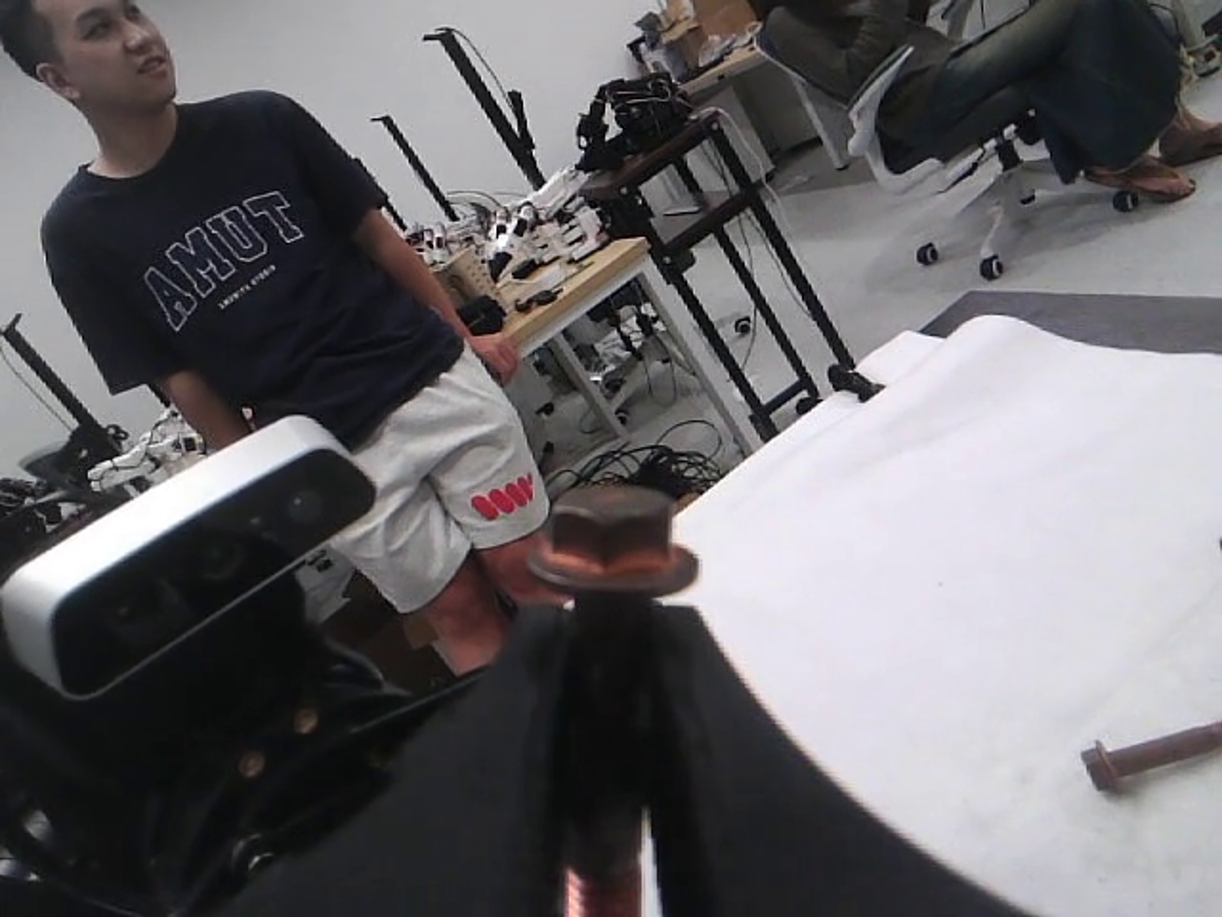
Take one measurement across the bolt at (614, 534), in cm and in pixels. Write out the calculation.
Actual span ≈ 1.3 cm
Edge pixels: (612, 593), (617, 488)
Apparent span = √((617 - 612)² + (593 - 488)²) = 105 px
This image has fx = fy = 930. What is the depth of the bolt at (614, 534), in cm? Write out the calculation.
Distance = focal length · actual span / apparent span = 930 · 1.3 / 105 = 11.5 cm
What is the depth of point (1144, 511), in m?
0.488
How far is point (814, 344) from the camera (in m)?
2.706
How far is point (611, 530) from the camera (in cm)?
10.8
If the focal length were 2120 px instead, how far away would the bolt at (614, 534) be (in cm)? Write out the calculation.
Distance = focal length · actual span / apparent span = 2120 · 1.3 / 105 = 26.2 cm
